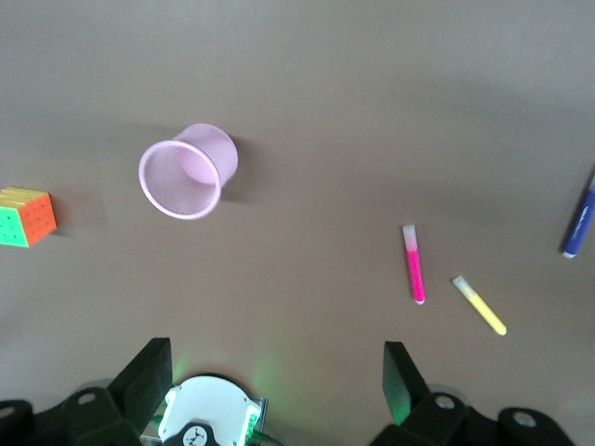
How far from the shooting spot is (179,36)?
40.8 centimetres

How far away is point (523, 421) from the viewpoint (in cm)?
9.5

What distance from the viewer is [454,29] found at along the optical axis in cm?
38.1

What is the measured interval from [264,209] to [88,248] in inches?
11.59

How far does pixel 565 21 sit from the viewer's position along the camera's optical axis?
1.211 feet

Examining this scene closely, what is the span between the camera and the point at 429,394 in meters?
0.113

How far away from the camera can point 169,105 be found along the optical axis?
1.463 ft

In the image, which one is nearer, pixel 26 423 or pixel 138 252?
pixel 26 423

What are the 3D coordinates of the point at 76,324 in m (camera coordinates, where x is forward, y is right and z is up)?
(0.645, -0.403, -0.177)

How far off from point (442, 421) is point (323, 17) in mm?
403

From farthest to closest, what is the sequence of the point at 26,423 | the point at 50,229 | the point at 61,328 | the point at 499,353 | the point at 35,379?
the point at 35,379 > the point at 61,328 > the point at 499,353 > the point at 50,229 > the point at 26,423

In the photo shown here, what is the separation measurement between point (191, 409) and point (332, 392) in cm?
25.8

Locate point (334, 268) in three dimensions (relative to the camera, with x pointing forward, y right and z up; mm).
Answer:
(538, 51, -63)

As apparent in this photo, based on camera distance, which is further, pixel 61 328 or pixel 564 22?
pixel 61 328

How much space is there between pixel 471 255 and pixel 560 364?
0.273 m

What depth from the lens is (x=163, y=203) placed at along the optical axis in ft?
1.352

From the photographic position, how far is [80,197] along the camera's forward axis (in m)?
0.519

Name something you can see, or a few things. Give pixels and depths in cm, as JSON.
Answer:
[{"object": "colour cube", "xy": [26, 216], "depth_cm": 48.6}, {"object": "pink cup", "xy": [186, 172], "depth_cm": 47.9}, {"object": "pink marker", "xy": [414, 265], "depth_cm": 51.1}]
